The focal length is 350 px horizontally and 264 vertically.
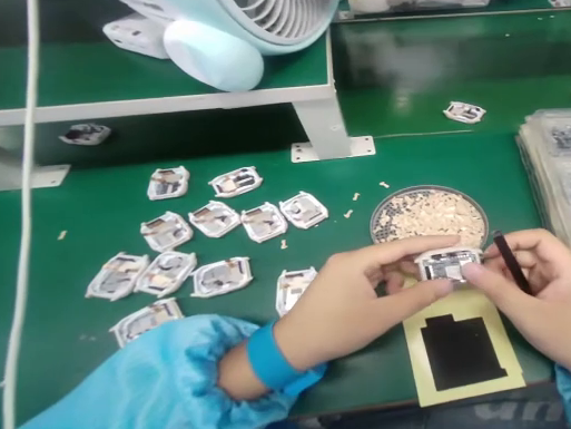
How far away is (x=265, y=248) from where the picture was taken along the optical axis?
1.270 feet

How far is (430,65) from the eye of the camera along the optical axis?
0.65 m

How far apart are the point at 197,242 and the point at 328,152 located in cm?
18.0

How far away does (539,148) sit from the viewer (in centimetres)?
28.9

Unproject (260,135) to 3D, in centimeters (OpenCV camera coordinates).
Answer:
(-3.5, -14.9, 52.0)

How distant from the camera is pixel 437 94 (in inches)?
27.58

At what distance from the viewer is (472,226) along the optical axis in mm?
314

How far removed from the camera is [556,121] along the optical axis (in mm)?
293

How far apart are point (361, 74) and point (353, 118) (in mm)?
138

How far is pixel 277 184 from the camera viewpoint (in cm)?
43.3

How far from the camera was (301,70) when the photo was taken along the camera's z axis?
300 mm

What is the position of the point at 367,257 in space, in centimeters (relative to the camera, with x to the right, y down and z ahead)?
(5.6, 4.1, 25.1)

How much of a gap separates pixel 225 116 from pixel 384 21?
396 mm

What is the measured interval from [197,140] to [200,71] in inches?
11.19

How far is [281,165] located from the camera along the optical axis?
1.525 ft

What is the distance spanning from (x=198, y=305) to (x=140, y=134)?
33.4 cm

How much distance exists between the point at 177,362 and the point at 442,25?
0.77m

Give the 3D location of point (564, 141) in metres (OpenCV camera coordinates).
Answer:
(0.284, -0.096, 0.285)
